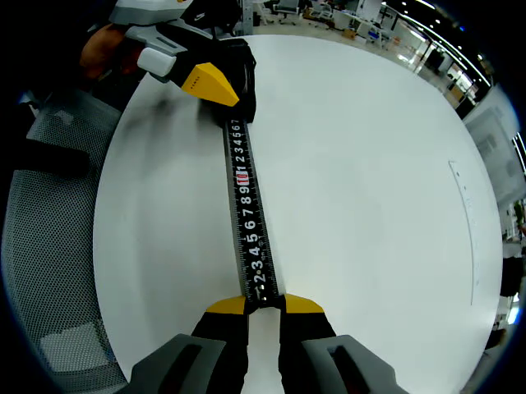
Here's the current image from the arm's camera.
the tape measure grasp width = 23 mm
